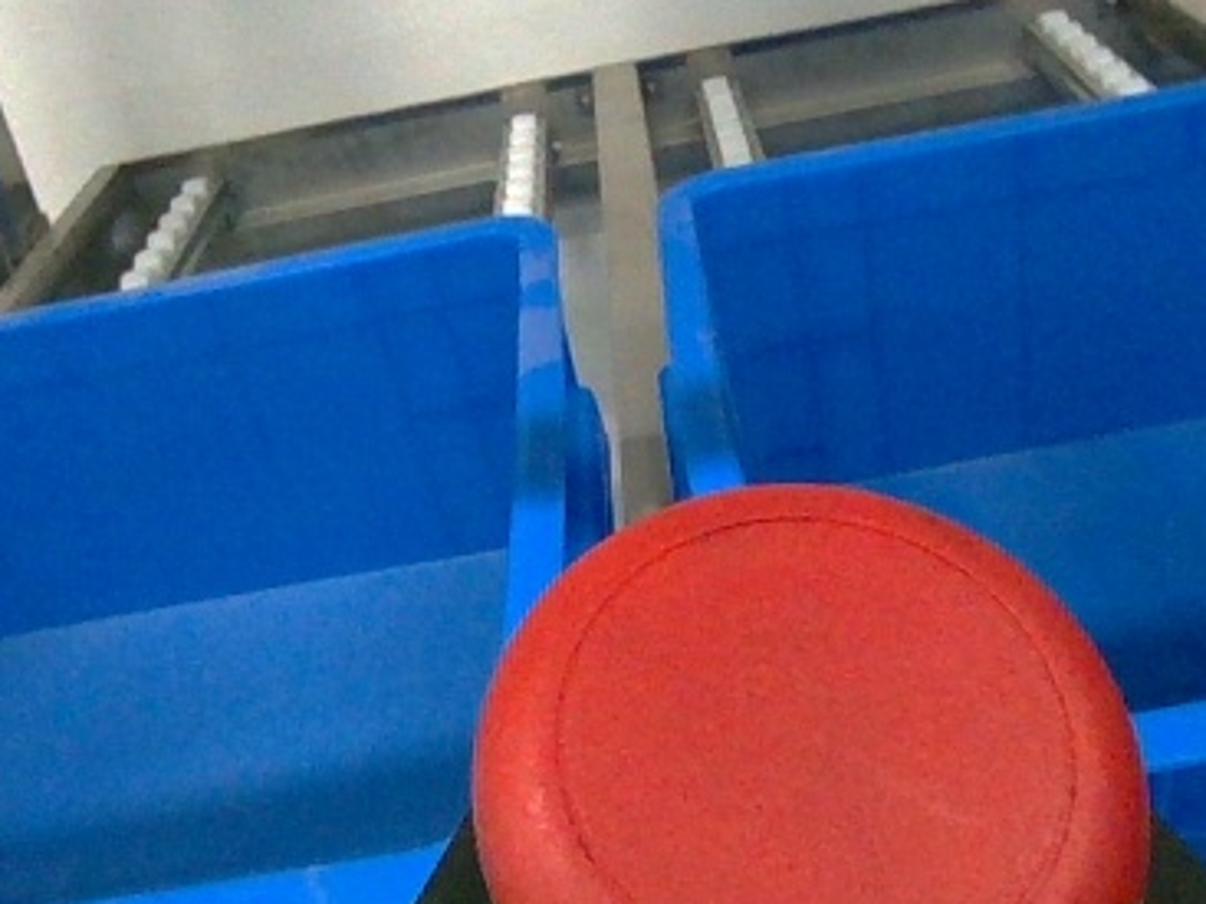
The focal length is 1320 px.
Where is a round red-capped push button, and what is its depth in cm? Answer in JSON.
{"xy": [813, 780], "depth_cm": 6.7}
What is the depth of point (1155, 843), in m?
0.071
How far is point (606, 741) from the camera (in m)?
0.069
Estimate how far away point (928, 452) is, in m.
0.593
